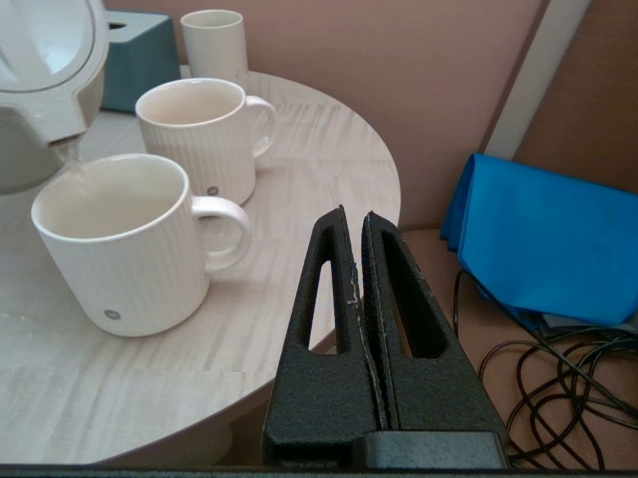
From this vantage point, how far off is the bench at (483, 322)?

63.0 centimetres

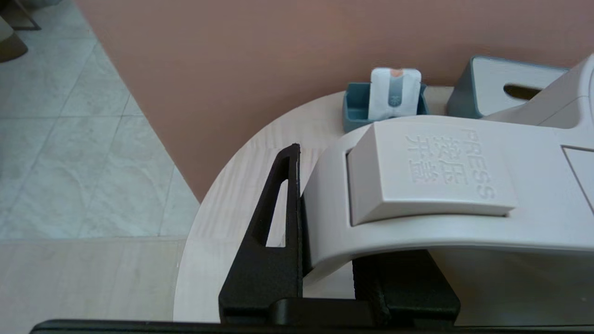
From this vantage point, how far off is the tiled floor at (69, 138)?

138.9 centimetres

